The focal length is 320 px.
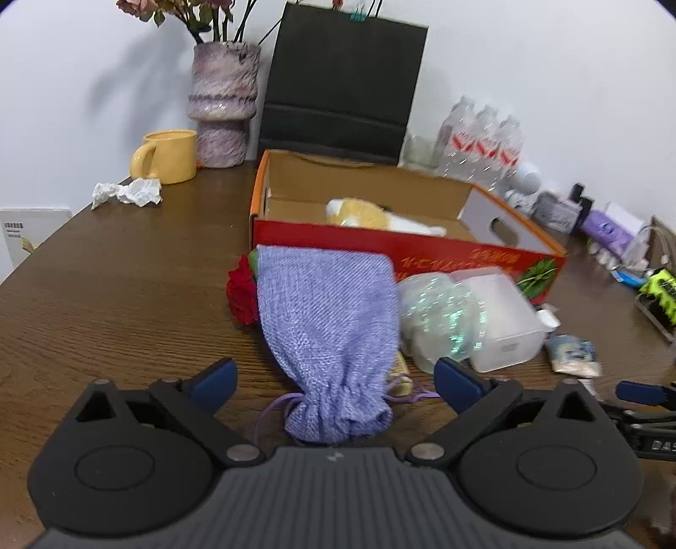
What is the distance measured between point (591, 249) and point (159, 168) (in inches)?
36.24

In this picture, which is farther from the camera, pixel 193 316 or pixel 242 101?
pixel 242 101

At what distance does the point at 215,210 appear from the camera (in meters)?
0.380

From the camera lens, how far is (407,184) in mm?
450

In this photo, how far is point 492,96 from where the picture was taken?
1.843 ft

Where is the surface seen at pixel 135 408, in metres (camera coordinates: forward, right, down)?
(0.078, -0.062, 0.039)

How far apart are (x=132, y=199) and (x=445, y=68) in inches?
25.19

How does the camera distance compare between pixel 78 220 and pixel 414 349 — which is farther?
pixel 78 220

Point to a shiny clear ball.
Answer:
(439, 316)

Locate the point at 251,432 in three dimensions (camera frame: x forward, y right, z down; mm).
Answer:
(157, -47, 83)

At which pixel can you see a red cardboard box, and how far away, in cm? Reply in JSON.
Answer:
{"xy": [404, 254], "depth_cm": 24.5}

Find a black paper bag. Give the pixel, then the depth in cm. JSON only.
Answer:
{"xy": [342, 83], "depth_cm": 46.1}

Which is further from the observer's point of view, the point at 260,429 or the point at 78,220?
the point at 78,220

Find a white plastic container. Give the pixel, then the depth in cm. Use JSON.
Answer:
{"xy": [502, 321], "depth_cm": 21.2}

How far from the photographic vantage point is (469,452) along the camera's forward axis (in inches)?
2.24

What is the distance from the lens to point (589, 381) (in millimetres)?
216

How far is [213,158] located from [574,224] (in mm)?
882

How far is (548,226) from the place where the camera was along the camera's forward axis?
66.3 centimetres

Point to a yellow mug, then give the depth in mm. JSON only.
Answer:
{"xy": [169, 156], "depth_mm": 414}

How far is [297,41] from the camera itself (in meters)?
0.414

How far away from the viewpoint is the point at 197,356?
0.194m

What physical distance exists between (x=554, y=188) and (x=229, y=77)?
2.713 feet

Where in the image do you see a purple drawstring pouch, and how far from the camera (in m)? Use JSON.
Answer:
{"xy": [329, 321], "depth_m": 0.180}
